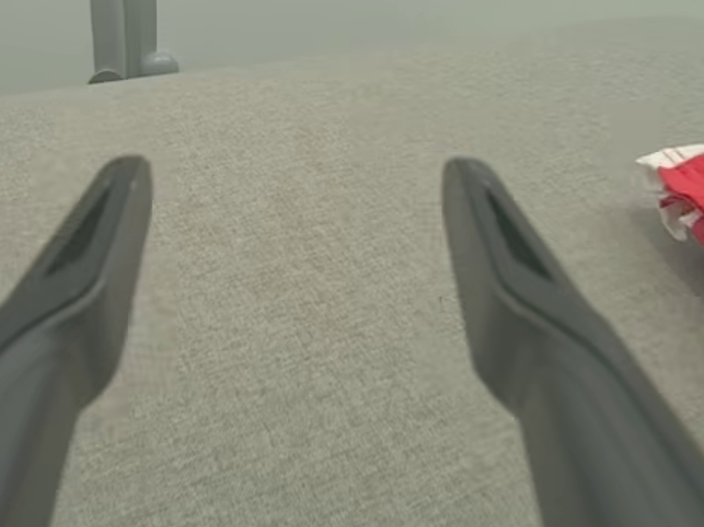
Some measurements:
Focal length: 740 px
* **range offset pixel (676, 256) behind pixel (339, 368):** 76 mm
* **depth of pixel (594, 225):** 330 mm
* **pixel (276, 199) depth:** 311 mm
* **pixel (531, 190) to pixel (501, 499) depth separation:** 121 mm
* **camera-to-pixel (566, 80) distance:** 462 mm
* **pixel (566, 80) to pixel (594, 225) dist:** 167 mm
